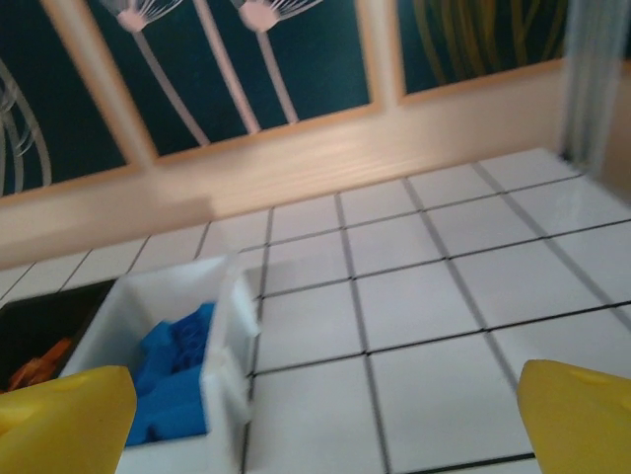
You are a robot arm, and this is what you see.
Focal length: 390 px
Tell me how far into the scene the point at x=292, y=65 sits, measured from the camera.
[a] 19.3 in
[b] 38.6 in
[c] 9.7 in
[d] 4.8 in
a
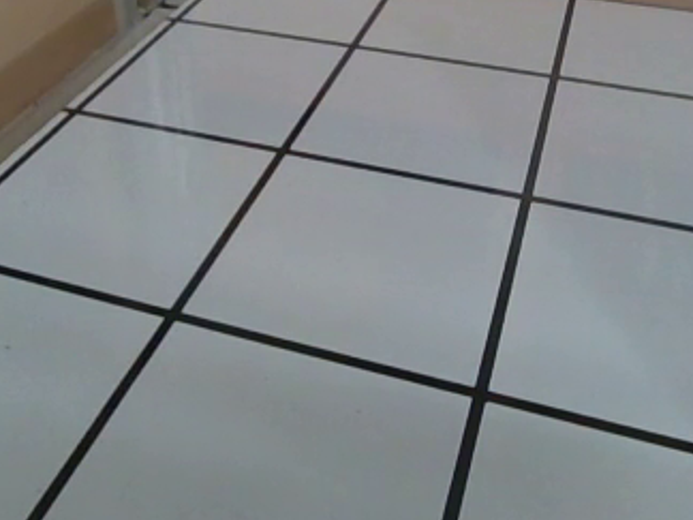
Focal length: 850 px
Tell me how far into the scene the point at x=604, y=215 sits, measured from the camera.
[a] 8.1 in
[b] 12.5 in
b
